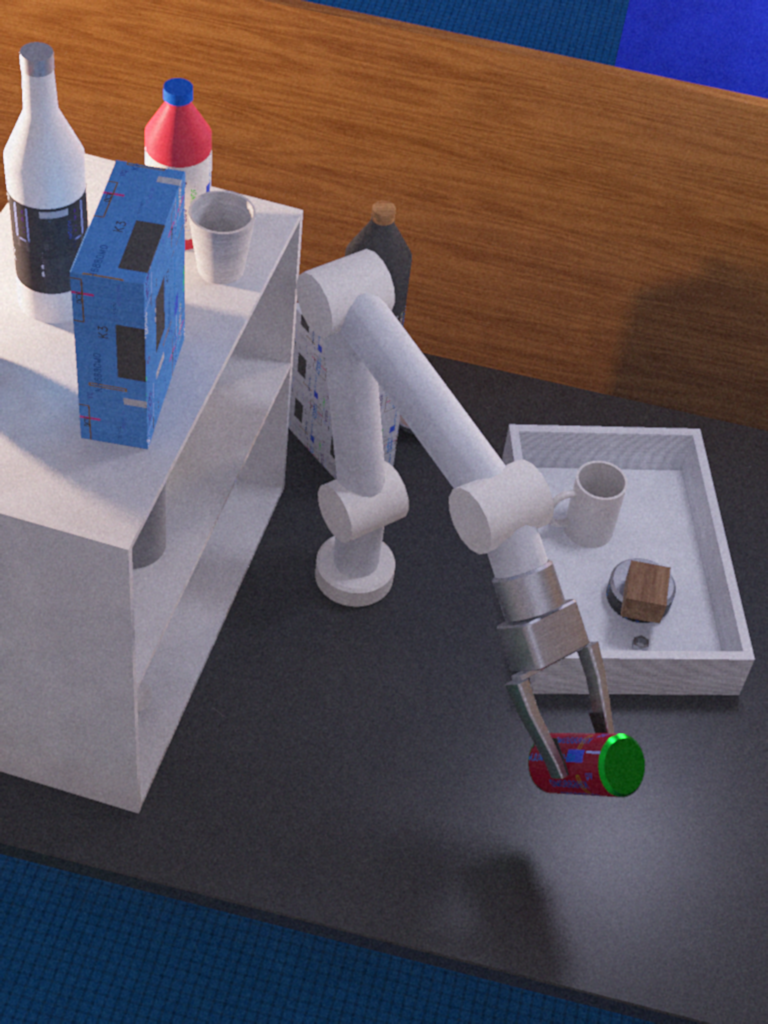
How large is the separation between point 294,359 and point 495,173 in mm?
457

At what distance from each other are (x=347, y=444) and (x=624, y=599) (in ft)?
1.35

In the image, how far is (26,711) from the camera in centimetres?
182.4

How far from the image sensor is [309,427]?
227.1 cm

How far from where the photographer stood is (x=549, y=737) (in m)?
1.79

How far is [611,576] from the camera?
85.00 inches

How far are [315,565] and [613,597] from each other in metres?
0.38

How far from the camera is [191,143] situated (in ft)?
5.70

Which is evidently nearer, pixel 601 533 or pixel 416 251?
pixel 601 533

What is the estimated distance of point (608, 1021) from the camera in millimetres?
2634

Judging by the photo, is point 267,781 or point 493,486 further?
point 267,781

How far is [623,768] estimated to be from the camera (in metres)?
1.77

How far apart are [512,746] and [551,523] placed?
330 mm

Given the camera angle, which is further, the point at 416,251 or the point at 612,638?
the point at 416,251

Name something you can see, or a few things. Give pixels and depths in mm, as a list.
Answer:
- can (592, 765): 1768 mm
- mug (593, 504): 2166 mm

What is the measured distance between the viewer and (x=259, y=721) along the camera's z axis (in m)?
2.01

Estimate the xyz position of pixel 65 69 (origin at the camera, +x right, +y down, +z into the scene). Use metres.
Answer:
(-0.466, -0.647, 2.484)

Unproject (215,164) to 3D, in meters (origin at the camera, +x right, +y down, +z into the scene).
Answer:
(-0.253, -0.522, 2.550)
